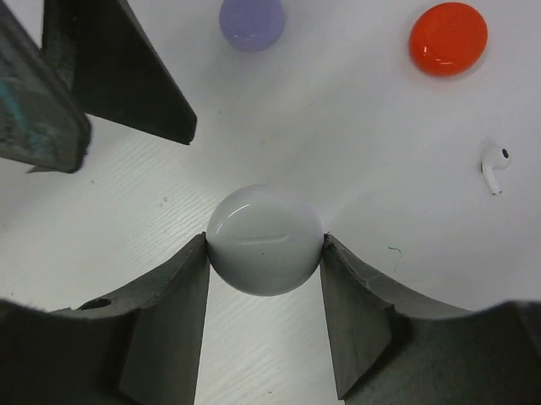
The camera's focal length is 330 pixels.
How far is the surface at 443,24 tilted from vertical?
87 degrees
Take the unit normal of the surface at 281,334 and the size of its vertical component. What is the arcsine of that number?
90 degrees
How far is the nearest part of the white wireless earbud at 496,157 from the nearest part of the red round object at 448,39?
54 mm
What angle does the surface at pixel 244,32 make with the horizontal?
5 degrees
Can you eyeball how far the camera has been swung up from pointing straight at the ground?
10 degrees
